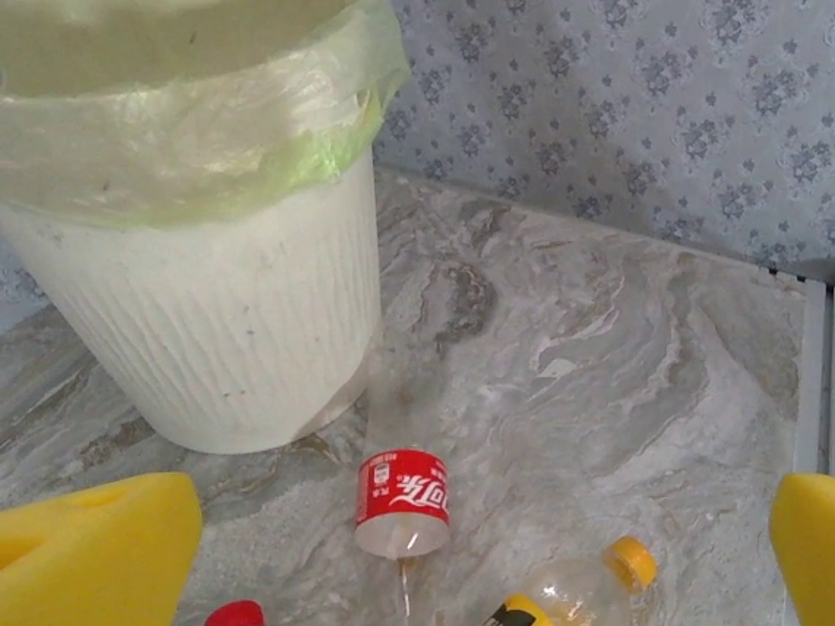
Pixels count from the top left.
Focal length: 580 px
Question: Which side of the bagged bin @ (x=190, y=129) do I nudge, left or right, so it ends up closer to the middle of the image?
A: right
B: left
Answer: B

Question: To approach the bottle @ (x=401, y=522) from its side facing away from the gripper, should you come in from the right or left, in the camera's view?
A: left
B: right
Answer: A

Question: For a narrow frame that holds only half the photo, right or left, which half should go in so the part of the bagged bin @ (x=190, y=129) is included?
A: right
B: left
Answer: B

